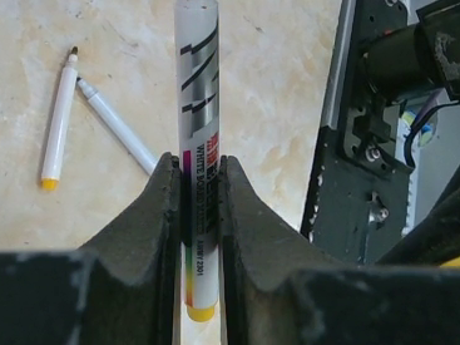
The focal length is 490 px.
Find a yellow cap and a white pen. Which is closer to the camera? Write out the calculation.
Yellow cap: at (201, 315), depth ≈ 14.2 cm
White pen: at (53, 158), depth ≈ 27.4 cm
Depths: 14.2 < 27.4
Closer: yellow cap
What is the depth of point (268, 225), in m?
0.094
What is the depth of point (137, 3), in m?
0.338
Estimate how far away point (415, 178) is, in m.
0.476
